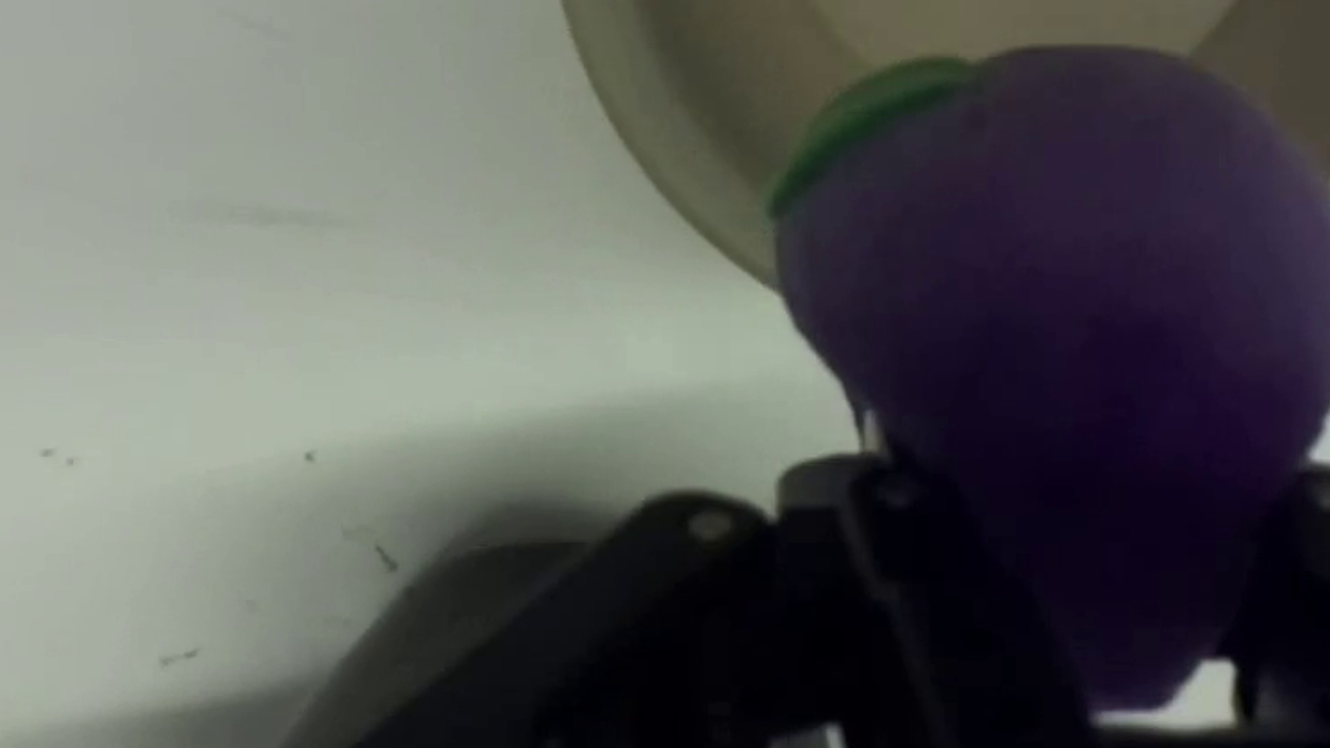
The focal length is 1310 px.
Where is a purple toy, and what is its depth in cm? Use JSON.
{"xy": [1072, 268], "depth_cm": 12.8}
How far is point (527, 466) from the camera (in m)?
0.277
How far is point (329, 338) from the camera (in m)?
0.271
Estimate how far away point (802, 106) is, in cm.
23.4
